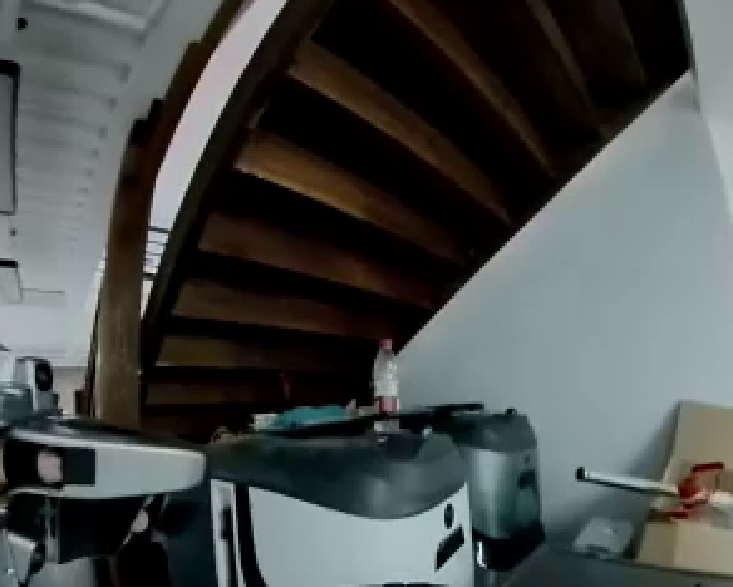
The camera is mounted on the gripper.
depth order the spot at (679, 560) vs the spot at (508, 477) - farther = spot at (508, 477)
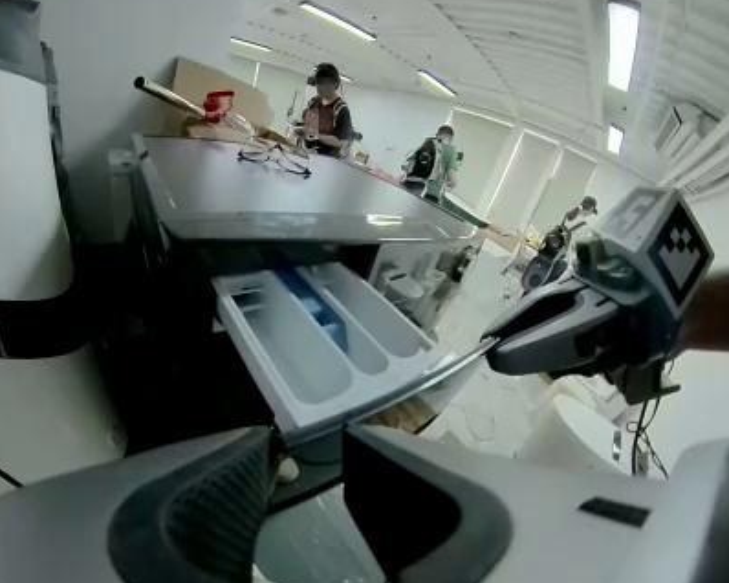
depth order the spot at (246, 279) vs the spot at (533, 409) - farther = spot at (533, 409)
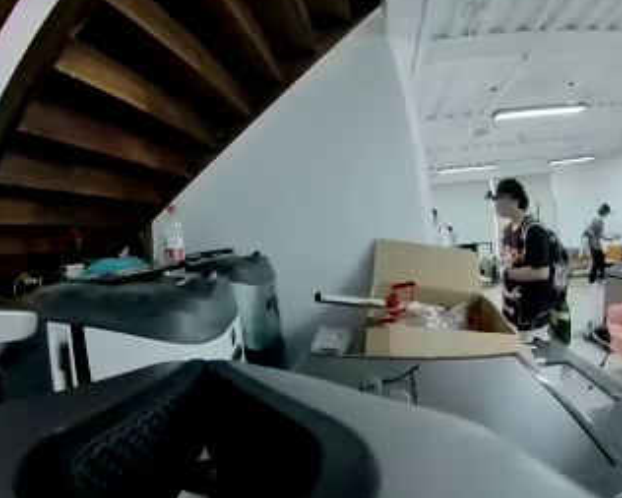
depth order the spot at (205, 296) vs the spot at (52, 162) - farther = spot at (52, 162)
